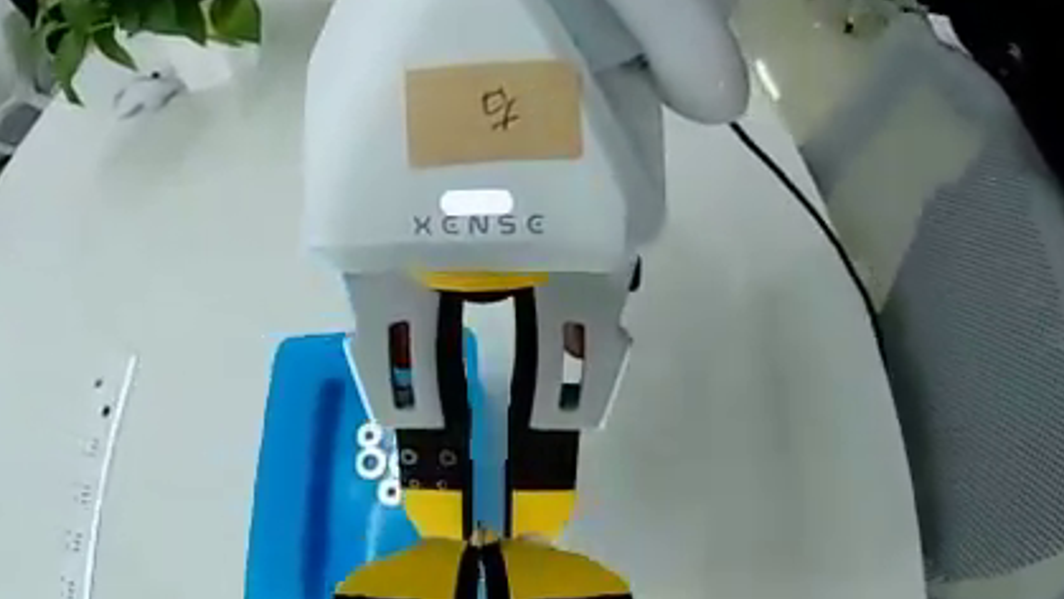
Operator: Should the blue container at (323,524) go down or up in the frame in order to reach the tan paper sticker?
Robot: up
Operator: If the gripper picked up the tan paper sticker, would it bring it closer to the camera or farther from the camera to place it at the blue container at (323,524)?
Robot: farther
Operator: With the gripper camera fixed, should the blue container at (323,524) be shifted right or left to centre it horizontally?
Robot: right
